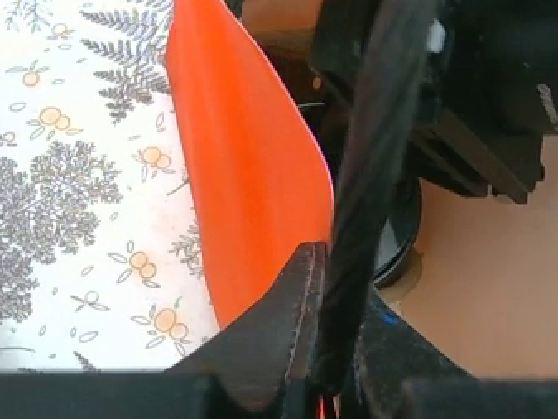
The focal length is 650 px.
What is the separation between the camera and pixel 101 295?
0.37m

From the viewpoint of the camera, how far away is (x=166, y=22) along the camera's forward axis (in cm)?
39.7

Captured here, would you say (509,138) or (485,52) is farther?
(509,138)

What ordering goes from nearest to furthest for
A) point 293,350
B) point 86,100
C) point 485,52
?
point 293,350, point 485,52, point 86,100

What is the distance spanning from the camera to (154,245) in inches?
14.85

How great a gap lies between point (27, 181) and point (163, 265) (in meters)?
0.09

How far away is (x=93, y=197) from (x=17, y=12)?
0.12 m

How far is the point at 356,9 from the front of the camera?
0.527ft

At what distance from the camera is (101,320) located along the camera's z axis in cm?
36.6

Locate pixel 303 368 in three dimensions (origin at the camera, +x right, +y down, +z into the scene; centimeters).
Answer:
(0.3, 1.9, 8.1)

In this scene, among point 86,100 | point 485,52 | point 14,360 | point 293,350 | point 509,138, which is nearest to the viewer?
point 293,350

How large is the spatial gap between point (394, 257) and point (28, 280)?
0.21 m

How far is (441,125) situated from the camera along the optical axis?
0.17 meters

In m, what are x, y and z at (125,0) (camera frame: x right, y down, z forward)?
(-0.092, -0.126, 0.394)

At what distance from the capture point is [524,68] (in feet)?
0.53

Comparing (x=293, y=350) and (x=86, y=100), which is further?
(x=86, y=100)

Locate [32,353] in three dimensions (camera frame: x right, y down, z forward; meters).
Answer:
(-0.130, 0.076, 0.358)

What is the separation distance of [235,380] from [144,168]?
31.8 cm

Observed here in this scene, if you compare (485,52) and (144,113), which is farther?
(144,113)

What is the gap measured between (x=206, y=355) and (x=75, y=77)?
0.33 m

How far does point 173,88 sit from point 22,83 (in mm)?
86

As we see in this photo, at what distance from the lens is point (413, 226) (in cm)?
26.6

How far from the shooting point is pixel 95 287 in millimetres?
368
